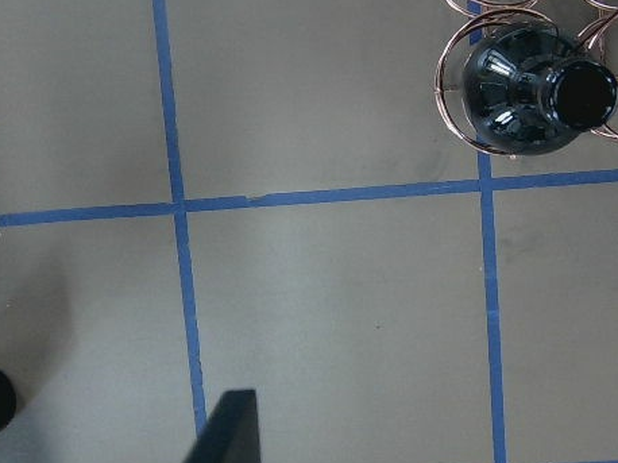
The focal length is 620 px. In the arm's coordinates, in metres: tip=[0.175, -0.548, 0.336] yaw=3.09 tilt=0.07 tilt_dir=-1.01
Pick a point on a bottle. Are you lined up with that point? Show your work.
Bottle: at (567, 97)
Going straight down, the gripper lands at: (431, 226)
Error right in the picture ≈ 0.049 m
Error up in the picture ≈ 0.082 m
Picture right, in the arm's axes = (cos(yaw), sin(yaw)) = (cos(3.09), sin(3.09)) = (-0.999, 0.052)
Picture up, in the arm's axes = (-sin(yaw), cos(yaw)) = (-0.052, -0.999)
Move = error right × picture right + error up × picture up = 0.049 × (-0.999, 0.052) + 0.082 × (-0.052, -0.999) = (-0.053, -0.079) m
Goal = tip + move = (0.175, -0.548) + (-0.053, -0.079) = (0.122, -0.627) m
Length of the move = √((-0.053)² + (-0.079)²) = 0.095 m
Lined up (within 0.02 m)? 0.095 ≥ 0.02, so no
